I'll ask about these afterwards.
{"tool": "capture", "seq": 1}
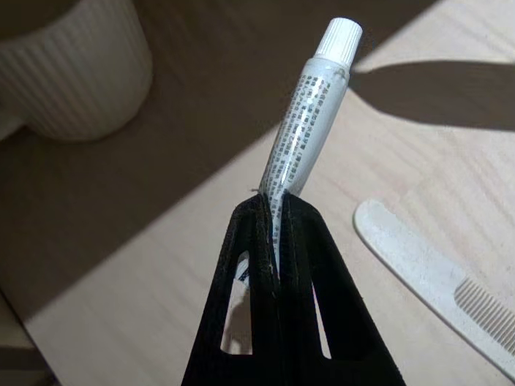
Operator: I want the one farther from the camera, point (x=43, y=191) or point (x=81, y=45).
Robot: point (x=43, y=191)
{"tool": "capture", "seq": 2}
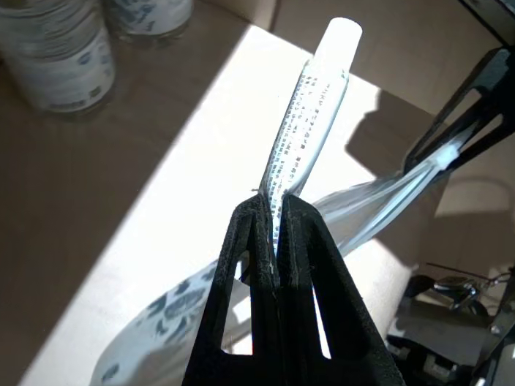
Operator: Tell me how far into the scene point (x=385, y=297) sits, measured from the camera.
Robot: 33.9 cm
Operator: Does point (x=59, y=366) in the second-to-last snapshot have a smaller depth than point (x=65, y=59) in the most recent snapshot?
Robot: yep
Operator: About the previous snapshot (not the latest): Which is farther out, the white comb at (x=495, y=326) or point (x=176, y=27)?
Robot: point (x=176, y=27)
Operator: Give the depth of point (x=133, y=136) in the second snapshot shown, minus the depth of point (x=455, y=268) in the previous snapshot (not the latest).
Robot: 10.7 cm
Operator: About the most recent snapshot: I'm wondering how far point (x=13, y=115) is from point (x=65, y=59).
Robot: 9.8 cm
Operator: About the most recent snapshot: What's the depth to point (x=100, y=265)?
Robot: 31.5 cm
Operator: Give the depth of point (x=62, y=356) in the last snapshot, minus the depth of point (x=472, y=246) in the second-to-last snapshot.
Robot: 3.8 cm
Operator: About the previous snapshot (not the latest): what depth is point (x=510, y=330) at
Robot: 23.5 cm
